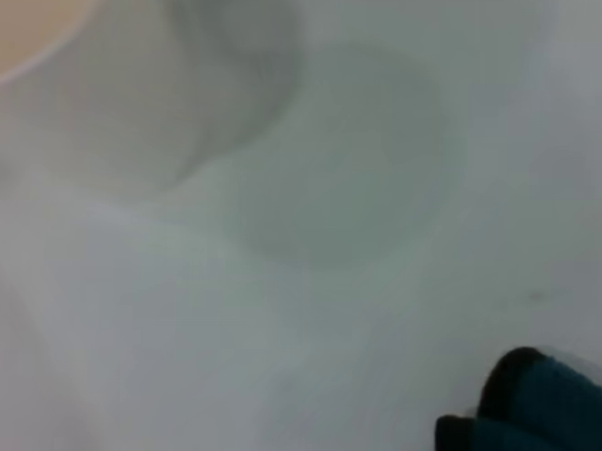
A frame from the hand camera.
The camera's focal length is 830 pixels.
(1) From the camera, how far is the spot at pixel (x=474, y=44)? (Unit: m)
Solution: 0.242
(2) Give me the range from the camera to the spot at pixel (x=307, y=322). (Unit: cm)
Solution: 22.7
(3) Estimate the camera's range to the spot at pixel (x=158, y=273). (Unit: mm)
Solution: 242
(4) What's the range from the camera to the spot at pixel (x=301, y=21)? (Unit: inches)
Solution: 10.1
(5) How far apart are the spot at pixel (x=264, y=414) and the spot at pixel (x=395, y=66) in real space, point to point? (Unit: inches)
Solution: 4.2
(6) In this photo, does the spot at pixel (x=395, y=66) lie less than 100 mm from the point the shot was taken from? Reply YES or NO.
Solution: NO
